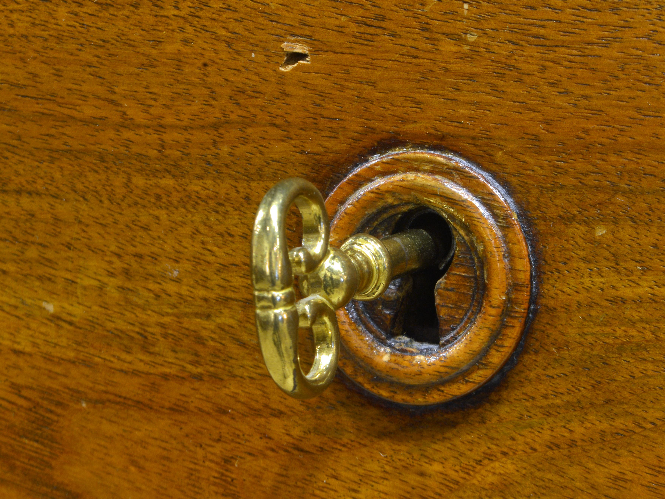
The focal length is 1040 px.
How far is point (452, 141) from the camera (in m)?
0.162
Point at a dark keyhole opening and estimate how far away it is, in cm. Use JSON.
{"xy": [426, 278], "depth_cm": 17.4}
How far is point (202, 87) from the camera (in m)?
0.170
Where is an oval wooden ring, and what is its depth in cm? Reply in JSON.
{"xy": [491, 261], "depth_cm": 15.9}
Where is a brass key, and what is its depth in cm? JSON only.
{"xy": [318, 281], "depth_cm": 14.2}
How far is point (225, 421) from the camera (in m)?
0.176
